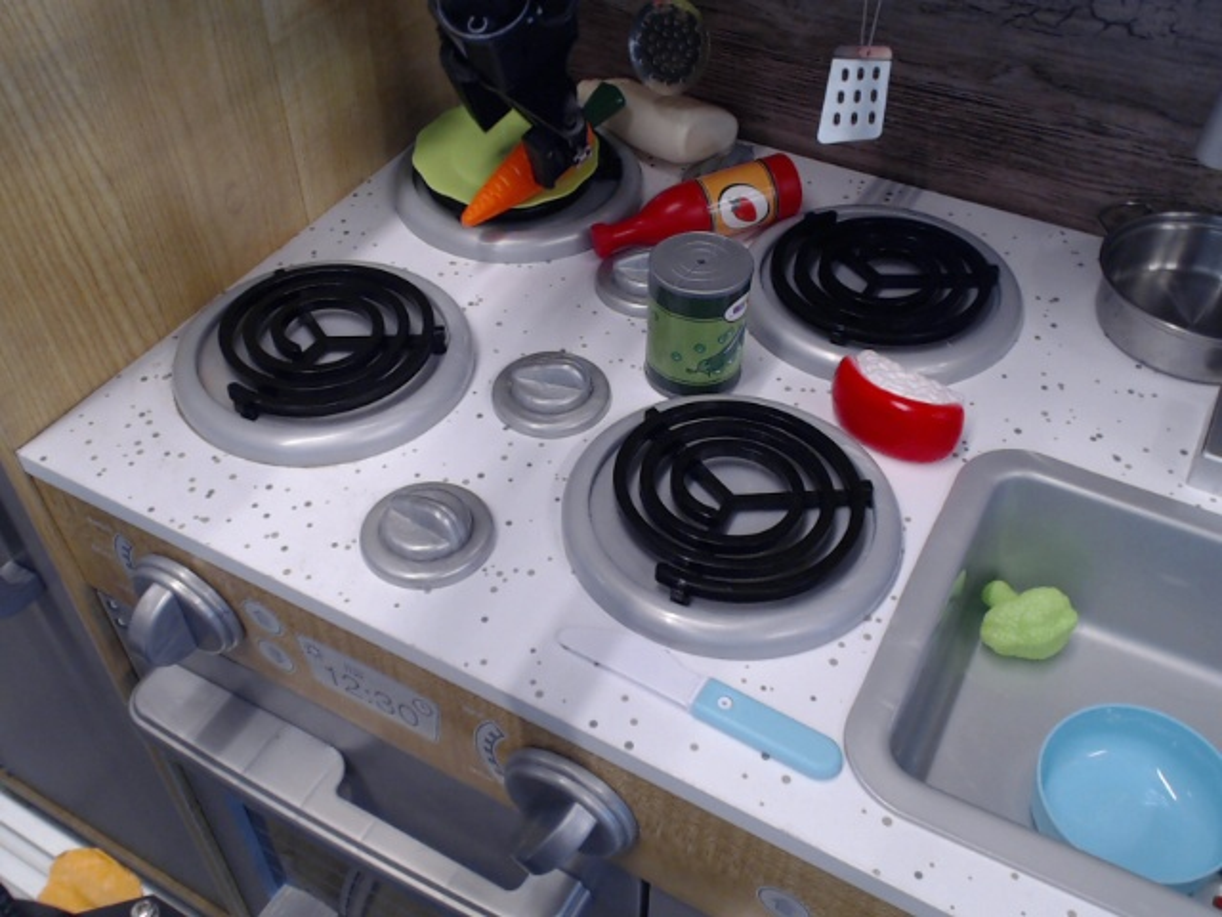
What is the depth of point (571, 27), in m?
0.529
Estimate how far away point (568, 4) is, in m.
0.514
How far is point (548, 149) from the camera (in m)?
0.541
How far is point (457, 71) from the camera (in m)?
0.562
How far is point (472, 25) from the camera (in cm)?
49.0
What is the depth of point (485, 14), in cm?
48.7
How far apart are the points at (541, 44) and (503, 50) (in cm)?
2.4
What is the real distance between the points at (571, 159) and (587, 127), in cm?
1.8
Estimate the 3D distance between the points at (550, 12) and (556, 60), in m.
0.028
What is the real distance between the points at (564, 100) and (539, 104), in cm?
1.1
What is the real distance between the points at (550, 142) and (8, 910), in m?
0.388
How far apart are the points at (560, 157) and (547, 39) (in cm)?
5.5
